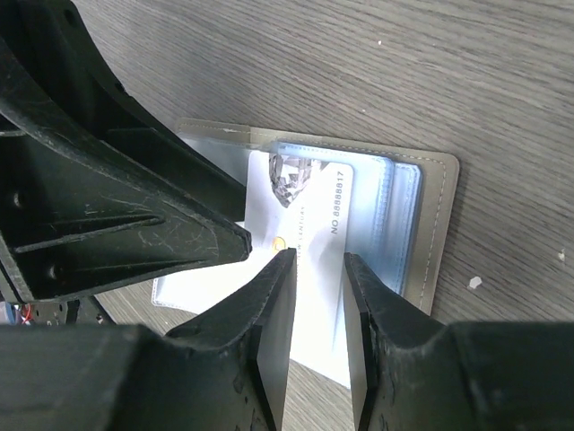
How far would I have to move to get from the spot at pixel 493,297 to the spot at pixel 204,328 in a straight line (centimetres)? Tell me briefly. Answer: Around 10.2 centimetres.
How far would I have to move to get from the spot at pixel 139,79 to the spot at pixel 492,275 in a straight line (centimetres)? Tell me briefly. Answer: Around 23.0 centimetres.
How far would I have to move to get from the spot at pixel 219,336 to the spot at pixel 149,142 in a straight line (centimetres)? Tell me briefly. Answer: Around 12.5 centimetres.
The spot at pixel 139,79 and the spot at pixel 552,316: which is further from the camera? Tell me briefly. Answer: It would be the spot at pixel 139,79.
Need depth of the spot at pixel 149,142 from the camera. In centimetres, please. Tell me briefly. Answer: It's roughly 17.4 centimetres from the lens.
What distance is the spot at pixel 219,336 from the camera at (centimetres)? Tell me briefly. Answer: Around 7.1 centimetres.
